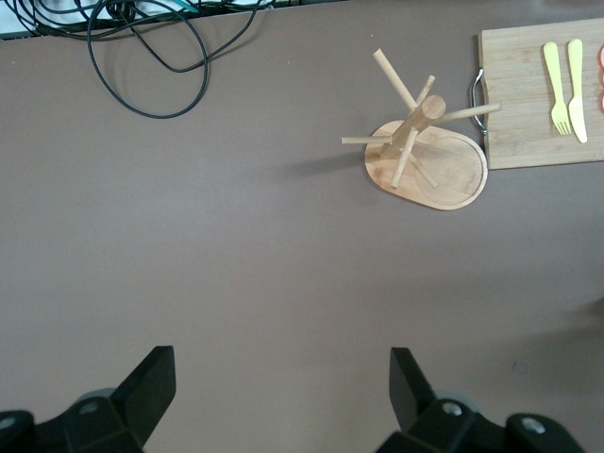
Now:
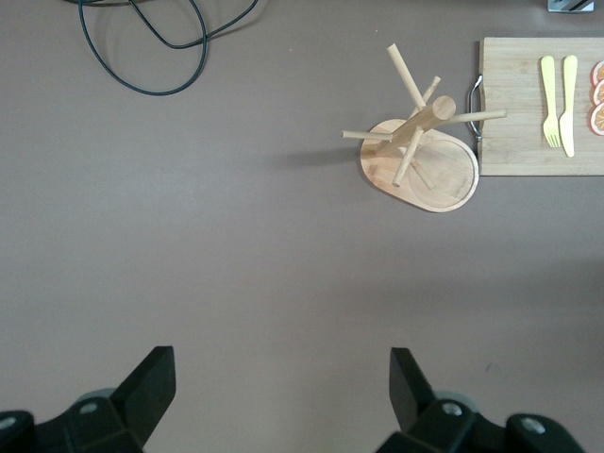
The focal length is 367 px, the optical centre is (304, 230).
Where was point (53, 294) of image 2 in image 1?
[81, 315]
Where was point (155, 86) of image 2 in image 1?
[162, 110]
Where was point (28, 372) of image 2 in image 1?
[63, 390]
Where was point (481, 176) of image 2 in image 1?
[490, 170]
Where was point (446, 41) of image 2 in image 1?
[443, 38]
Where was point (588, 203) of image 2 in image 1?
out of view
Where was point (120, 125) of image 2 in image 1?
[132, 150]
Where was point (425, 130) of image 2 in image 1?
[420, 130]
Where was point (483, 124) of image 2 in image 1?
[488, 117]
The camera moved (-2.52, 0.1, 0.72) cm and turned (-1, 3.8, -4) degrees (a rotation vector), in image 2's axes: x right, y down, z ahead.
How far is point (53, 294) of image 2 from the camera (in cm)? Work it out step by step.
Match in image 1: (81, 315)
Lens distortion: small
Without the rotation = (81, 315) rotated by (1, -3.8, 4) degrees = (42, 295)
Parallax in x = 42 - 53 = -11 px
Pixels from centre = 42 - 304 = -262 px
Depth = (focal length * move right - pixels from centre * move ahead) / parallax = (367 * (-2.52) - (-262) * 0.72) / (-11) = (-924.84 - (-188.64)) / (-11) = -736.2 / (-11) = 66.9 cm
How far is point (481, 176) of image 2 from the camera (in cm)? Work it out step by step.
Match in image 1: (490, 170)
Lens distortion: small
Without the rotation = (490, 170) rotated by (1, -3.8, 4) degrees = (465, 177)
Parallax in x = 465 - 481 = -16 px
Pixels from centre = 465 - 304 = 161 px
Depth = (focal length * move right - pixels from centre * move ahead) / parallax = (367 * (-2.52) - 161 * 0.72) / (-16) = (-924.84 - 115.92) / (-16) = -1040.76 / (-16) = 65.0 cm
